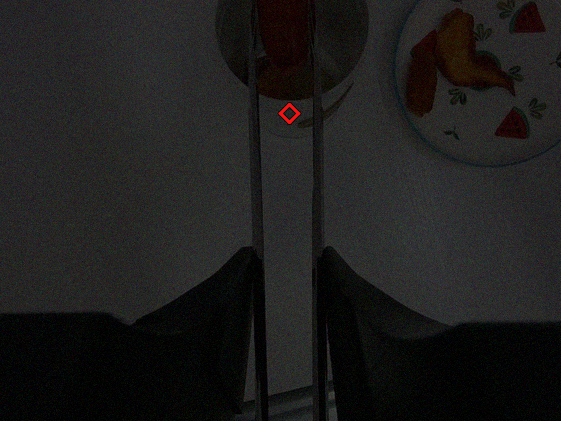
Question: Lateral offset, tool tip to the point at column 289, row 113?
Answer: right by 1 mm

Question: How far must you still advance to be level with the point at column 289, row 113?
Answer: 141 mm

